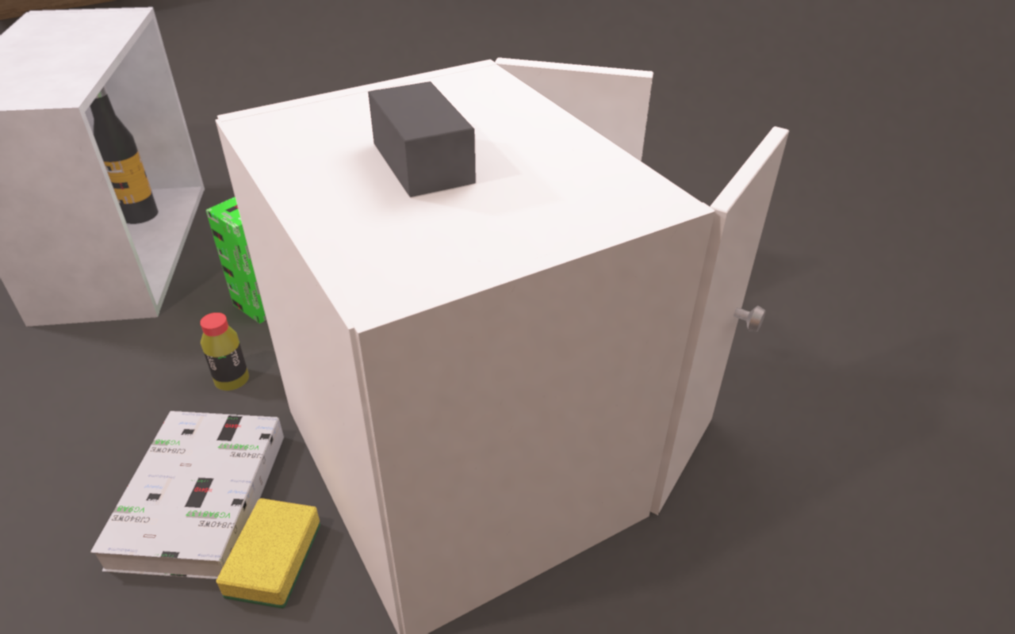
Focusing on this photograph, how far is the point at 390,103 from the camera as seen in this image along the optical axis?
60.4 centimetres

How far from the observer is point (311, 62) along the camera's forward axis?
6.029 feet

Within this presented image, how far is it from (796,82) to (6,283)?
64.66 inches

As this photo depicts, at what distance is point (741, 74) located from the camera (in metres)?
1.803

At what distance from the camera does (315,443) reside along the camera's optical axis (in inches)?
32.10

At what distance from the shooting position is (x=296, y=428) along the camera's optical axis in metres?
0.918

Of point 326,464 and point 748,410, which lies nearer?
point 326,464

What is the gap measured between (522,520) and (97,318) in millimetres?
735

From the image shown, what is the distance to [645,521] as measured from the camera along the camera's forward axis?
0.819m

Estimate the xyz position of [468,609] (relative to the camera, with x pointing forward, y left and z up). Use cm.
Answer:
(73.2, 3.9, -28.7)

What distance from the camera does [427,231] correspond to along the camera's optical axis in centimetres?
54.9

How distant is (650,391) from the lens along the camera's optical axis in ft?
2.218

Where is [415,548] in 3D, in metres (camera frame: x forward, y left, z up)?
(0.625, 0.077, -0.194)

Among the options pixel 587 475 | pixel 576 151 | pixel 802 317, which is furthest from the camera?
pixel 802 317

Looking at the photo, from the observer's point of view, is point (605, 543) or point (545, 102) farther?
point (605, 543)

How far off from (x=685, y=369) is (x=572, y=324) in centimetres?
17.2

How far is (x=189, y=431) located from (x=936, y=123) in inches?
62.39
